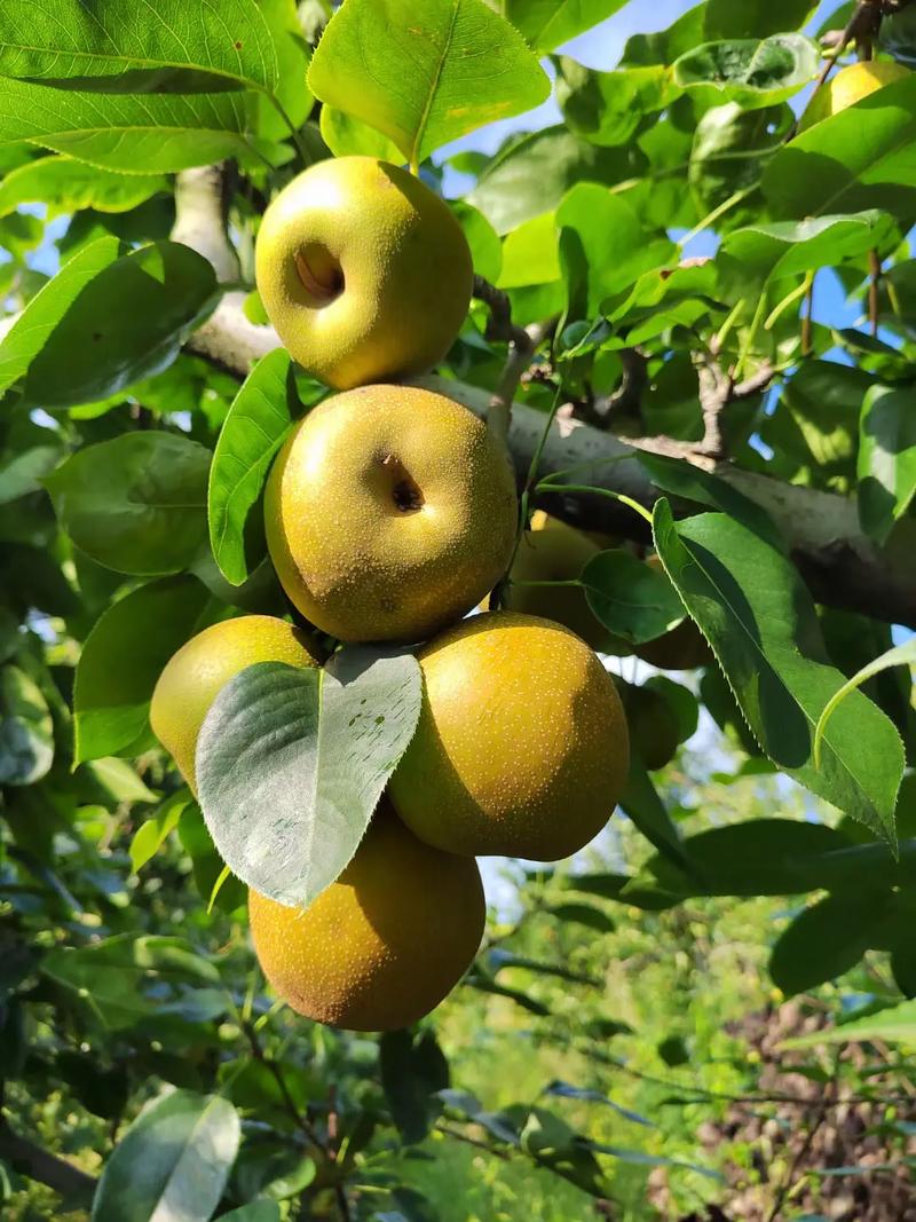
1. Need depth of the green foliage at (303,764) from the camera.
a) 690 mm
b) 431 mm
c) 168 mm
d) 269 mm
b) 431 mm
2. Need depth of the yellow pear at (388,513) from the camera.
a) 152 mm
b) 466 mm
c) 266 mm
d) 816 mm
b) 466 mm
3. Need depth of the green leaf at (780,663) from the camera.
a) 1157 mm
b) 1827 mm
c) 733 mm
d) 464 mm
d) 464 mm
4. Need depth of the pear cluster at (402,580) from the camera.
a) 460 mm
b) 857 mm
a) 460 mm
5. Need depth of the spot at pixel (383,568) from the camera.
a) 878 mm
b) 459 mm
b) 459 mm
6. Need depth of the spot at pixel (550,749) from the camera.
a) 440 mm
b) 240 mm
a) 440 mm
